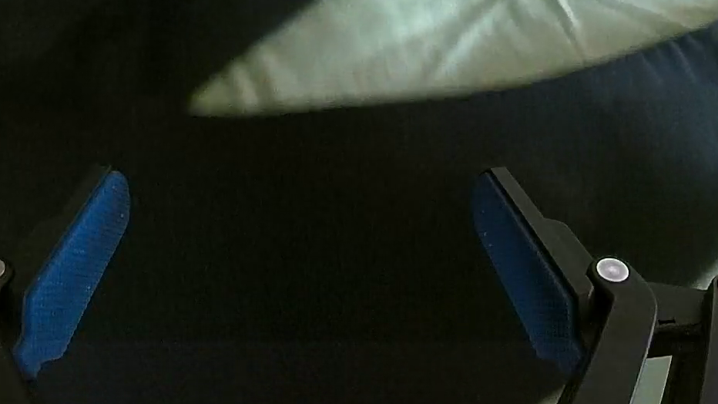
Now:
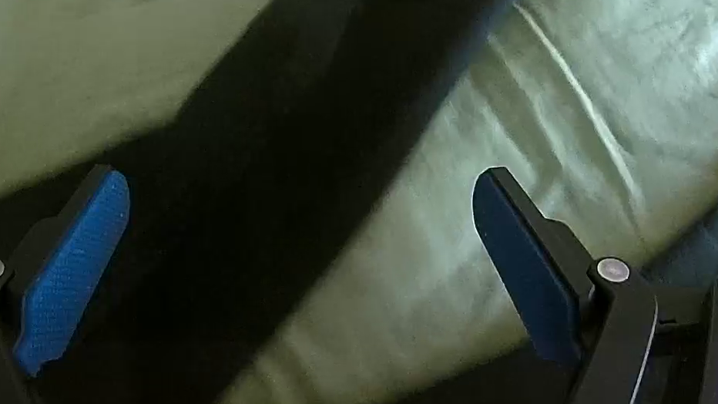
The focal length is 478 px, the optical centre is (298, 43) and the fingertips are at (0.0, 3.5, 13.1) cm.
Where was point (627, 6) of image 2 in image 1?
out of view
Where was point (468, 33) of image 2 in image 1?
out of view
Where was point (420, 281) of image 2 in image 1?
[378, 38]
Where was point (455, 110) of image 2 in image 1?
out of view
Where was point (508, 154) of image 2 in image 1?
out of view
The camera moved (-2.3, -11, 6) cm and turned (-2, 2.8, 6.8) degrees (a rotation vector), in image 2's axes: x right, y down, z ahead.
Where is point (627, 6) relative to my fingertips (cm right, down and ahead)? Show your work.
Match in image 1: out of view, so can't triangulate
Depth ~ 24.0 cm
Right of the camera ~ 20.0 cm
Down from the camera ~ -2.2 cm
From the fingertips = (right, down, depth) - fingertips = (20.0, -2.2, 24.0) - (0.0, 3.5, 13.1) = (20.0, -5.7, 10.9) cm
Between the fingers? no
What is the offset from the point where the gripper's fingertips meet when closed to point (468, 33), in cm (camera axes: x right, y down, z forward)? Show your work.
Match in image 1: out of view, so can't triangulate
Depth ~ 22.2 cm
Right of the camera ~ 8.3 cm
Down from the camera ~ -0.5 cm
From the fingertips = (right, down, depth) - fingertips = (8.3, -0.5, 22.2) - (0.0, 3.5, 13.1) = (8.3, -4.0, 9.1) cm
Between the fingers? no
